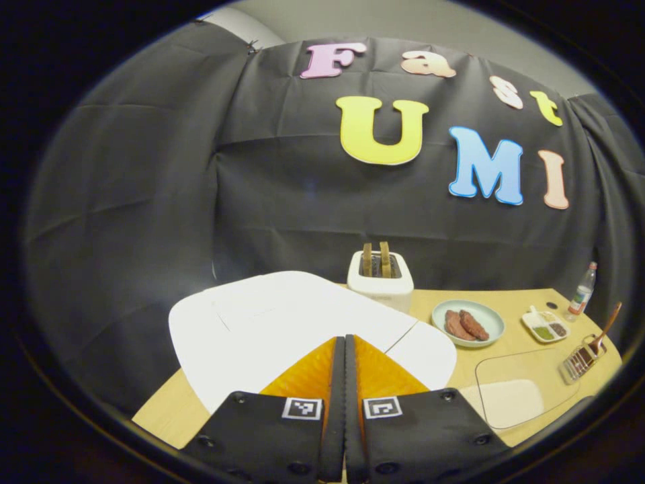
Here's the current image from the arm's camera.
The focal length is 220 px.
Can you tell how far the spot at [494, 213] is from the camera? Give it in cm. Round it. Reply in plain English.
About 58 cm.
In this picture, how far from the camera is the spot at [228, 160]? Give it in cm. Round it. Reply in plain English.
It's about 82 cm away.
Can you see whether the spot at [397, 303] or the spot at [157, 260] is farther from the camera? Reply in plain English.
The farther one is the spot at [157, 260].
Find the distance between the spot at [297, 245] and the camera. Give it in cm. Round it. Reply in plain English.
Close to 82 cm.
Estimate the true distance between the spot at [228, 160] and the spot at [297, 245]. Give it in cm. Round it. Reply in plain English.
They're about 53 cm apart.
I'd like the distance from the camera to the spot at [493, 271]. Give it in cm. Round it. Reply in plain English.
Depth: 62 cm.
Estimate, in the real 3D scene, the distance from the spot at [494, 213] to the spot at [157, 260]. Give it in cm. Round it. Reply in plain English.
Looks like 124 cm.
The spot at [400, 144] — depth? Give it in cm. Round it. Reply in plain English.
Estimated at 64 cm.
